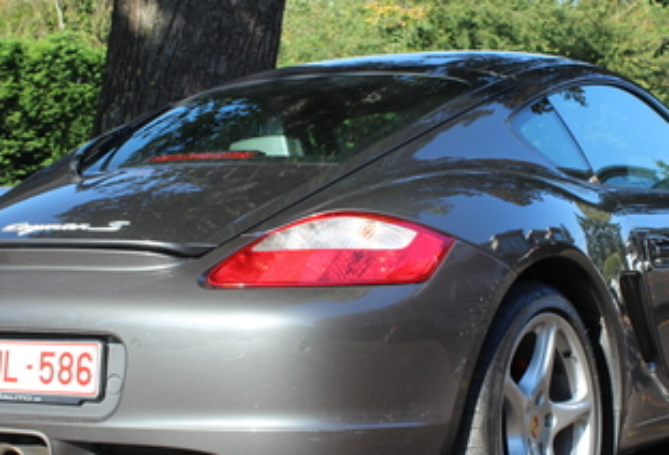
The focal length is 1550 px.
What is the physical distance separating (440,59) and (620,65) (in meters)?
30.9

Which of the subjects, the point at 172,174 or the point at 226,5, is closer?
the point at 172,174

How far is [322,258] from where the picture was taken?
366 centimetres

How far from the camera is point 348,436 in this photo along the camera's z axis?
3.59m

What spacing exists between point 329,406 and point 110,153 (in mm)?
1592

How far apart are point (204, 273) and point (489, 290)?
716mm

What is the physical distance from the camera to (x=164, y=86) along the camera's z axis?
7.27 metres

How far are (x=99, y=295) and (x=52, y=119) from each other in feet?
80.5

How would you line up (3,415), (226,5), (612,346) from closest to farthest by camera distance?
(3,415)
(612,346)
(226,5)

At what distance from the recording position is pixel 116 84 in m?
7.42

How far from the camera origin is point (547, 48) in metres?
34.8

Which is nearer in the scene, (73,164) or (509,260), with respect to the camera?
(509,260)

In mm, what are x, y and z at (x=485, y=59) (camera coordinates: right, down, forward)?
(496, -552, 5052)

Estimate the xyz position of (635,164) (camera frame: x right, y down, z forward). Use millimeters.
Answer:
(1000, -210, 5121)

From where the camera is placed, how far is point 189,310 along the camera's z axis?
3.62m

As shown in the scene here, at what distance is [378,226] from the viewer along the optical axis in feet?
12.3

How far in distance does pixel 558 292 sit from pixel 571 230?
184 millimetres

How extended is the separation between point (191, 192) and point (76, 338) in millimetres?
569

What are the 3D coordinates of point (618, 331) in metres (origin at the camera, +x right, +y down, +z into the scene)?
(0.82, 0.30, 4.48)

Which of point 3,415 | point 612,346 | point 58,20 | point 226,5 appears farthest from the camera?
point 58,20

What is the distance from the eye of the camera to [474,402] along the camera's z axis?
3827 mm

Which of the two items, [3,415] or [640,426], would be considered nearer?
[3,415]

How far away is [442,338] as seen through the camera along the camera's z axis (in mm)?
3702
